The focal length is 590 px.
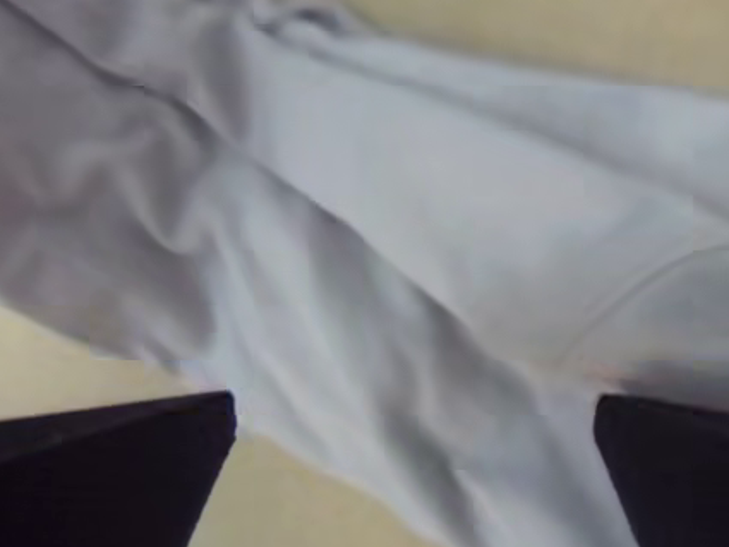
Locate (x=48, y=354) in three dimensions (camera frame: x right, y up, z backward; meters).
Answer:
(-0.184, -0.047, -0.305)

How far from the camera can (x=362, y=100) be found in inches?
5.98

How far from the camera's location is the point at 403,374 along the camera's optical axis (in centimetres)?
15.2

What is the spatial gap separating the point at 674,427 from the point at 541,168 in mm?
72

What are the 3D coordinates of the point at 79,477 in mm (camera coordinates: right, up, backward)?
(-35, -25, -63)

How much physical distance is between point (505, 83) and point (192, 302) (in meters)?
0.123

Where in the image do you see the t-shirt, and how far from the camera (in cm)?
(367, 261), 15.8 cm

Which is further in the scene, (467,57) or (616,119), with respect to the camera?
(467,57)

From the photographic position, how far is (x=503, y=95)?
0.140 metres

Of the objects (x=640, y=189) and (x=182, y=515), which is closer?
(x=182, y=515)

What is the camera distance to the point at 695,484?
68 mm

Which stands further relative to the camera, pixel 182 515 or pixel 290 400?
pixel 290 400

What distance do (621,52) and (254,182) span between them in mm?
114

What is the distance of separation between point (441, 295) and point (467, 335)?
0.012m

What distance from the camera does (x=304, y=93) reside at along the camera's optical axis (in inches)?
6.39

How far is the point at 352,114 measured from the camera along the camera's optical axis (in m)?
0.153

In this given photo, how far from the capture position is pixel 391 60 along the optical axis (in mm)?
157

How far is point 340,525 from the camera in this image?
7.69 inches
